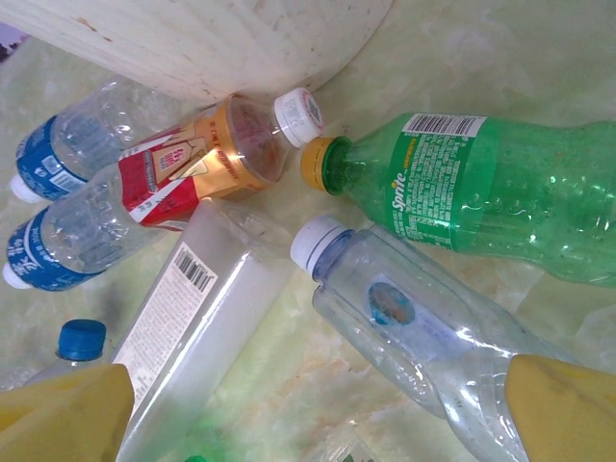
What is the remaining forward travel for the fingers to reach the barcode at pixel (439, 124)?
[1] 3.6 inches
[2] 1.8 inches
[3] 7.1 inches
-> [1] 3.6 inches
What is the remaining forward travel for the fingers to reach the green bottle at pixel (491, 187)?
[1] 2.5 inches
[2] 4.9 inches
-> [1] 2.5 inches
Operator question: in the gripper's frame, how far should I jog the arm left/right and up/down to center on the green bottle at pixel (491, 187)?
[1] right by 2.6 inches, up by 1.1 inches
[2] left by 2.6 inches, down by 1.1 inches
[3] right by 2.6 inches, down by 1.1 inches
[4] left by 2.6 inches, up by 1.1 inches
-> [1] right by 2.6 inches, up by 1.1 inches
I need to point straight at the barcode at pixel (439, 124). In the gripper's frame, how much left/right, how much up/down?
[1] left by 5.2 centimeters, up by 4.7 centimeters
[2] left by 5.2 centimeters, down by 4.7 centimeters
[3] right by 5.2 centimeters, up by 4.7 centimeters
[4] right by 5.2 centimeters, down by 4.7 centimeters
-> [3] right by 5.2 centimeters, up by 4.7 centimeters
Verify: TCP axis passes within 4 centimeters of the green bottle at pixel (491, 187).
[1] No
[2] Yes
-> [1] No
